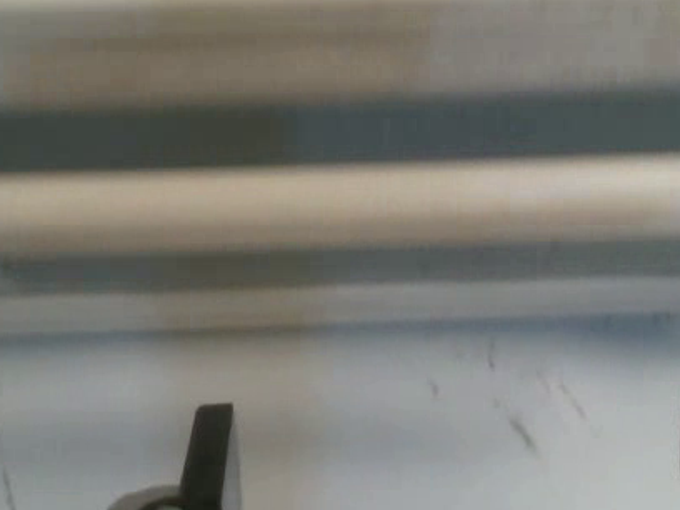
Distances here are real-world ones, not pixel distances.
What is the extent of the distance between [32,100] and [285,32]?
0.081 m

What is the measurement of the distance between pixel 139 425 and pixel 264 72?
0.460 feet

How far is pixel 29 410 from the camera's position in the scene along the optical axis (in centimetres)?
35.9

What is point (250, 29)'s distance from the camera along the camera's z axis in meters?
0.280

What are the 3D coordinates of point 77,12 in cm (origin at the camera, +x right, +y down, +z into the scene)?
(-7.1, -6.6, 26.9)

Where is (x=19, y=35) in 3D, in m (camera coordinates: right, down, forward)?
(-0.089, -0.061, 0.274)

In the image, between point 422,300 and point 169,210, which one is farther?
point 422,300

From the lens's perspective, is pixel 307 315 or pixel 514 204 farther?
pixel 307 315

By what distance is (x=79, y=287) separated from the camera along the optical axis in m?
0.328

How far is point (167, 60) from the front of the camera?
0.288 metres

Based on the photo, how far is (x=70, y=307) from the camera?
33.8 cm

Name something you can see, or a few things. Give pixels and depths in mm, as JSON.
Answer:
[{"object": "handle bar", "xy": [287, 204], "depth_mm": 269}]

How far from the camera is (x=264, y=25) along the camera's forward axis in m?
0.279

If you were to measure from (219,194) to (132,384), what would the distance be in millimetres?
124

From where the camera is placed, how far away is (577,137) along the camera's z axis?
338mm

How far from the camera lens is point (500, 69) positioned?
11.95 inches

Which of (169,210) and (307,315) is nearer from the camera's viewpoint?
(169,210)

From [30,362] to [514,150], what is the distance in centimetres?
19.0
